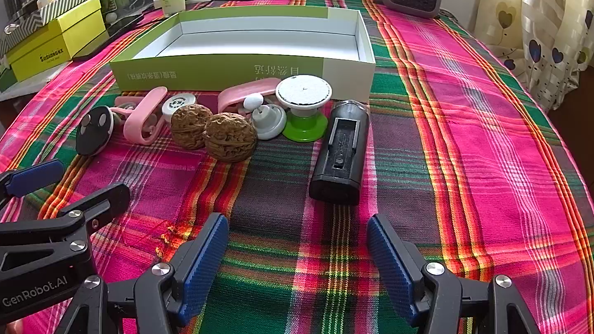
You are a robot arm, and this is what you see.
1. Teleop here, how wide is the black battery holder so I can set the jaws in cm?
2.4
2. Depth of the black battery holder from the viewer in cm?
13.0
